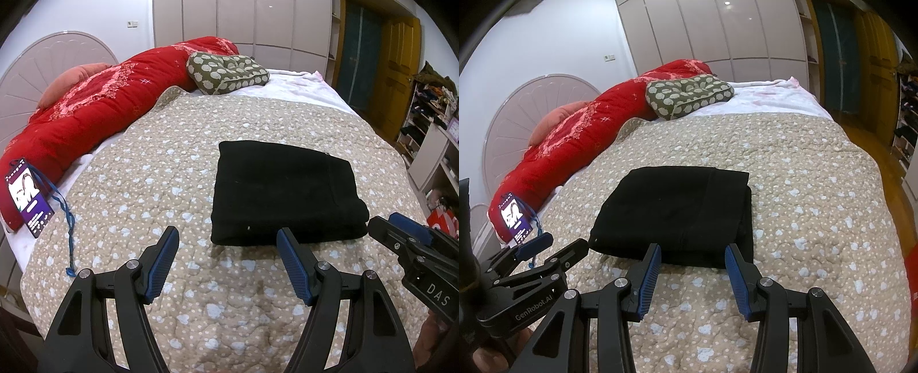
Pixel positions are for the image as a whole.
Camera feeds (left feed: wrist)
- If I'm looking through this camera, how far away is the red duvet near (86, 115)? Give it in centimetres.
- 31 cm
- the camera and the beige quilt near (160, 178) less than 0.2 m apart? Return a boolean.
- false
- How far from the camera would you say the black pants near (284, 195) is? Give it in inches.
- 8 in
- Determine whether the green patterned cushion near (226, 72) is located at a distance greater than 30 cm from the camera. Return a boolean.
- true
